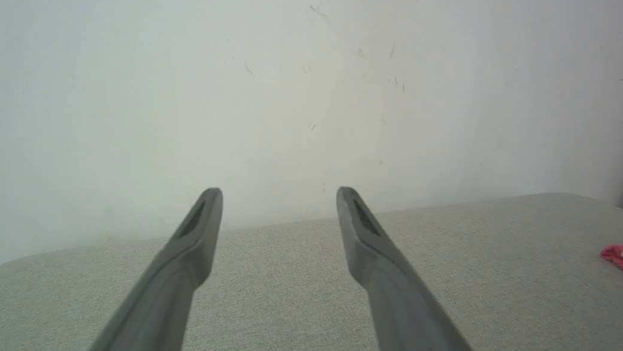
Q1. Range to the point at x=417, y=67? Use inches.
A1. Approximately 22.6 inches

Q2. Range to the point at x=407, y=49? Use inches.
A2. Approximately 21.8 inches

Q3. Range to the point at x=616, y=138? Use inches.
A3. Approximately 32.7 inches

Q4. Range to the point at x=142, y=187? Use inches.
A4. Approximately 20.4 inches

Q5. Range to the point at x=173, y=112? Use inches.
A5. Approximately 18.9 inches

Q6. Range to the point at x=25, y=76? Use inches.
A6. Approximately 15.6 inches

